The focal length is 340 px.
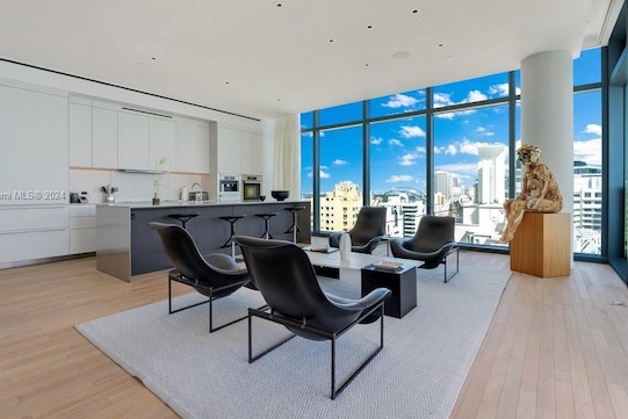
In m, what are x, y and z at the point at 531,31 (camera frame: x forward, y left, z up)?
(4.22, -2.65, 2.19)

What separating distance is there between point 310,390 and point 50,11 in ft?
14.4

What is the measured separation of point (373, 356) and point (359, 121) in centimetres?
613

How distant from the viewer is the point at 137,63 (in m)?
4.81

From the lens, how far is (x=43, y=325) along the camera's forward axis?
2770 mm

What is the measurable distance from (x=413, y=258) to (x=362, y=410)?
2.68 metres

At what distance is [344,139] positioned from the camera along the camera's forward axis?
8.05 m

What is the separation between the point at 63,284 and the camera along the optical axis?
3.96m

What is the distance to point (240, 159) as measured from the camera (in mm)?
8201

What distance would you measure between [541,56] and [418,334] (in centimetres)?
449

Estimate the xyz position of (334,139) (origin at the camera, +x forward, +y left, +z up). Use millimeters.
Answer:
(8203, -489, 1719)

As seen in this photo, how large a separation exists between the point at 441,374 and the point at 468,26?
12.5 ft

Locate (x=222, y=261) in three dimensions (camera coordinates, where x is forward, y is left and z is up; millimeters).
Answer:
(3294, 915, -511)

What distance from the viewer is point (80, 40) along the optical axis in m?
3.98

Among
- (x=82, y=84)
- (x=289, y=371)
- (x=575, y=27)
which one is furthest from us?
(x=82, y=84)

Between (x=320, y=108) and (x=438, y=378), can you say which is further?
(x=320, y=108)

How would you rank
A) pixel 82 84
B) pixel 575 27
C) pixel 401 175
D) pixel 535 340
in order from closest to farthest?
pixel 535 340 < pixel 575 27 < pixel 82 84 < pixel 401 175

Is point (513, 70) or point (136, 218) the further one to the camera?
point (513, 70)

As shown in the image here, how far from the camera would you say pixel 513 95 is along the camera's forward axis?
5926mm

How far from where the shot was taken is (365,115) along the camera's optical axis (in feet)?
24.8

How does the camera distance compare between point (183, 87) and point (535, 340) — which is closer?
point (535, 340)

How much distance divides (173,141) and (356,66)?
411cm

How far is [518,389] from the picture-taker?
205cm
